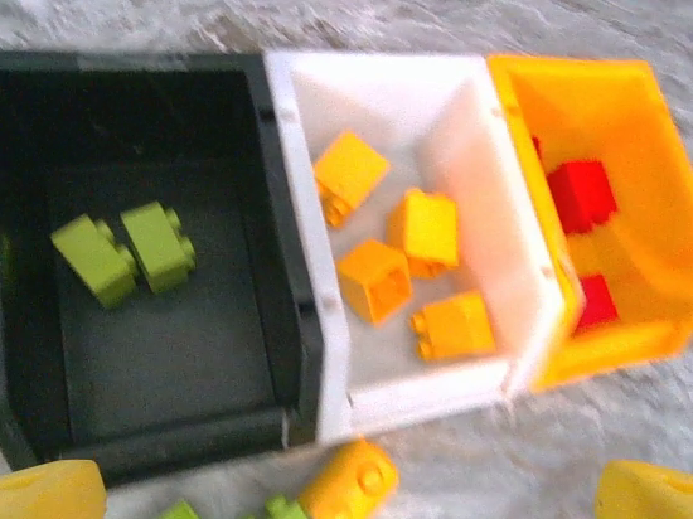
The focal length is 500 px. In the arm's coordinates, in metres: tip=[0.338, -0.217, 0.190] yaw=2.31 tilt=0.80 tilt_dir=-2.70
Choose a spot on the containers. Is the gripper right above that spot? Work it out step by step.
Containers: at (291, 252)
Going straight down, the gripper lands at: (250, 472)
Offset right in the picture ≈ 0.004 m
Offset up in the picture ≈ 0.088 m
Picture right, in the arm's axes = (cos(yaw), sin(yaw)) = (cos(2.31), sin(2.31)) = (-0.674, 0.739)
Picture up, in the arm's axes = (-sin(yaw), cos(yaw)) = (-0.739, -0.674)
Move = offset right × picture right + offset up × picture up = 0.004 × (-0.674, 0.739) + 0.088 × (-0.739, -0.674) = (-0.068, -0.056) m
Goal = tip + move = (0.338, -0.217) + (-0.068, -0.056) = (0.270, -0.273) m
Length of the move = √((-0.068)² + (-0.056)²) = 0.088 m
Lined up (within 0.02 m)? 0.088 ≥ 0.02, so no
